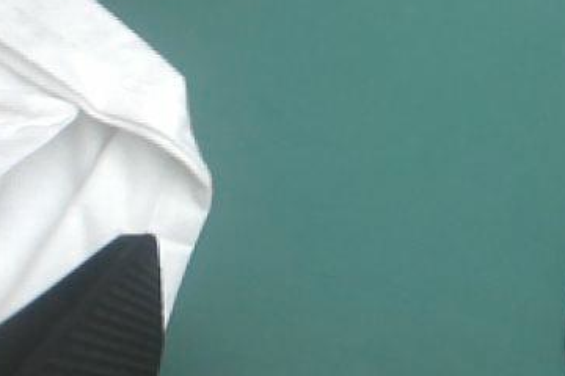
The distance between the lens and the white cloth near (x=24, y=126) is 33.1 cm.
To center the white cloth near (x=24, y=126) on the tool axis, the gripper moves 14.4 cm to the left and 5.9 cm down.
